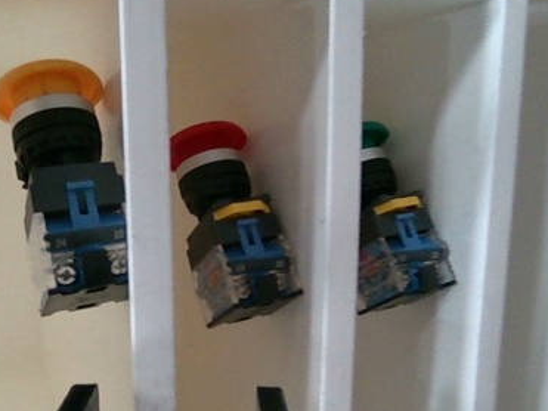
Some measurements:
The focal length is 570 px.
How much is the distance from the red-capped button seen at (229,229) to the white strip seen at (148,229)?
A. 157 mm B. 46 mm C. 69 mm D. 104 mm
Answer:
C.
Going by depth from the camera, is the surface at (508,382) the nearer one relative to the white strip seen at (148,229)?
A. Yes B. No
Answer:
B.
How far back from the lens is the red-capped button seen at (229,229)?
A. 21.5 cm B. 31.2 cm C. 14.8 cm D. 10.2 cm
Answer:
A.
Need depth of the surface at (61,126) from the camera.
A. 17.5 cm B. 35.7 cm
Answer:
A.
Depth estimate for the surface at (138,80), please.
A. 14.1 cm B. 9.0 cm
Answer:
A.
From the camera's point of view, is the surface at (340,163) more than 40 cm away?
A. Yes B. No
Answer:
B.
